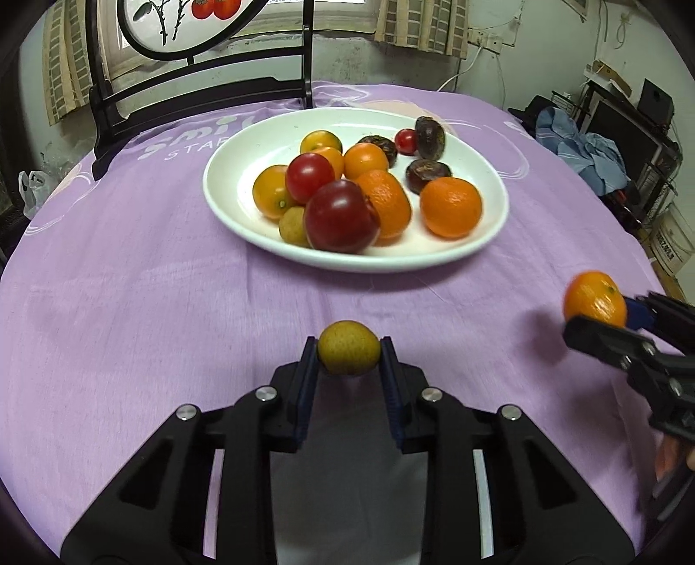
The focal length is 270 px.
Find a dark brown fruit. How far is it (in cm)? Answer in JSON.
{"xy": [430, 132], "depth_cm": 22.9}
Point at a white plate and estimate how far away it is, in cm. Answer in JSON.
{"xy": [271, 142], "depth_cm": 24.8}
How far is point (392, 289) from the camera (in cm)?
16.0
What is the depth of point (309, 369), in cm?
9.4
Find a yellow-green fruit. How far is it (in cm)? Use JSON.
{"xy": [348, 348], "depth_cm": 10.6}
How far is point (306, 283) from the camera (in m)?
0.156
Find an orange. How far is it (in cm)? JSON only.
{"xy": [450, 203], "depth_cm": 15.7}
